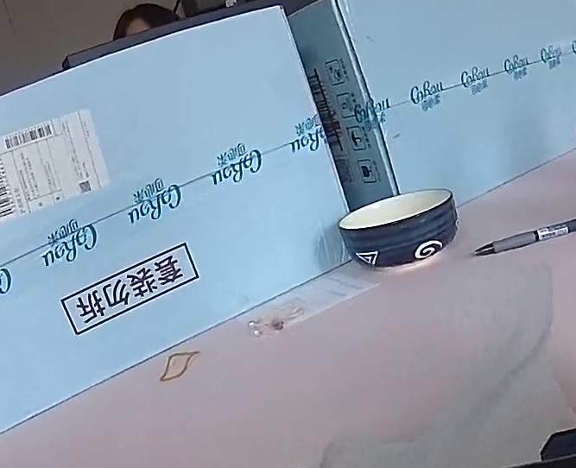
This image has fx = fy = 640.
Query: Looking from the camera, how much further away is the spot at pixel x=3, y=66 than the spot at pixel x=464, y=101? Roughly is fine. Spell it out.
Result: three hundred sixteen centimetres
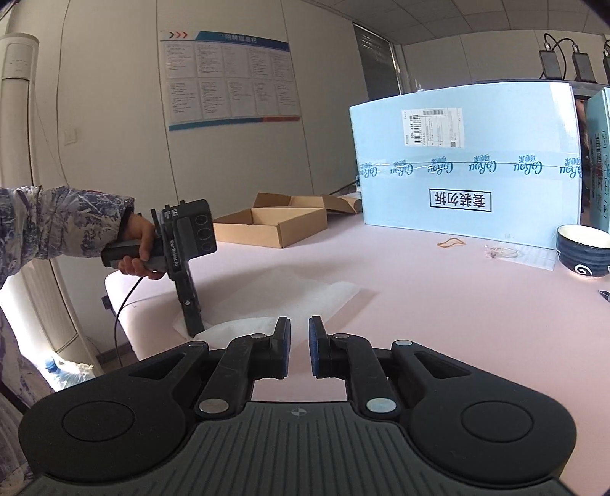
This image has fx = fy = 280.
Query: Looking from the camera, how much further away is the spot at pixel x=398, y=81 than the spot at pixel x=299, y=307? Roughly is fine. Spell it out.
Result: three hundred twelve centimetres
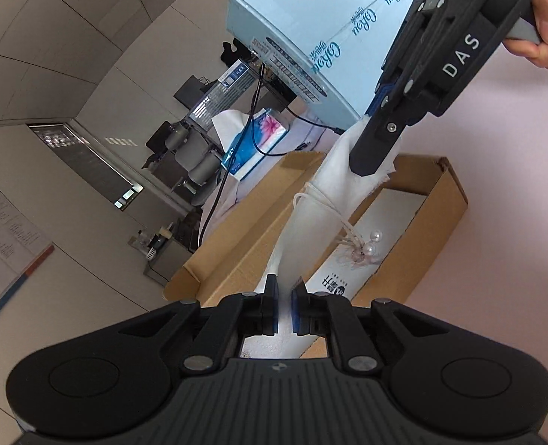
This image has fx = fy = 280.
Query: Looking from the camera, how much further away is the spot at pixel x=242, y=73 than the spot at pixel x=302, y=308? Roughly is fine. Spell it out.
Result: two hundred twenty-six centimetres
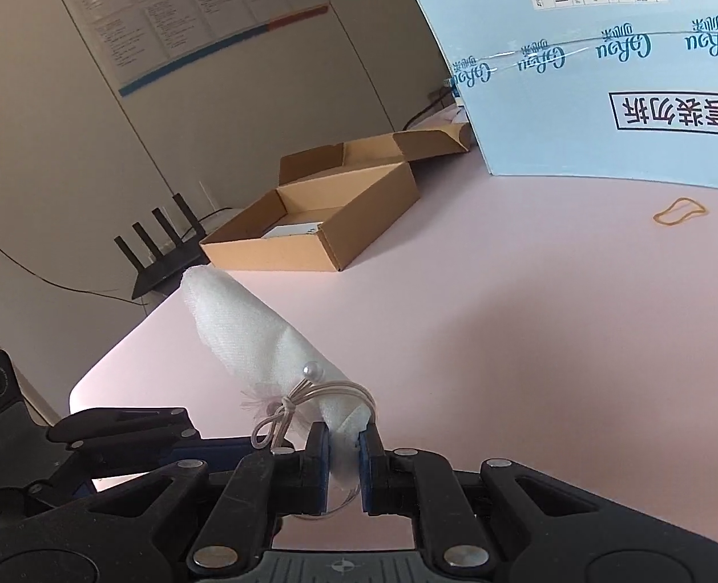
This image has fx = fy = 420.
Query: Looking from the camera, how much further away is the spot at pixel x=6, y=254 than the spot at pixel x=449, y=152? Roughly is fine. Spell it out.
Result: fifty-five centimetres
